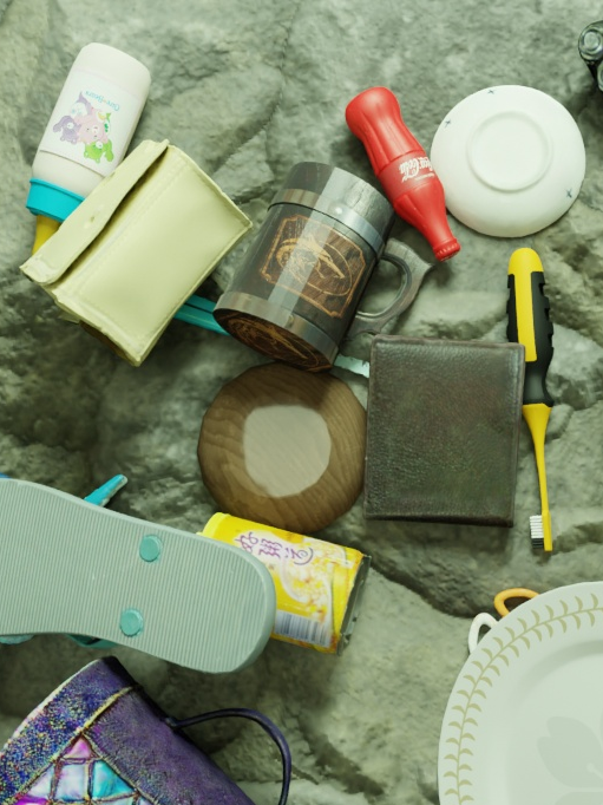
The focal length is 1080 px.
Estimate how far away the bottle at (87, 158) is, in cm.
70.9
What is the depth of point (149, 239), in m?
0.63
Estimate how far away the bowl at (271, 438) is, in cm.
70.1
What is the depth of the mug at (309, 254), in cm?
68.6
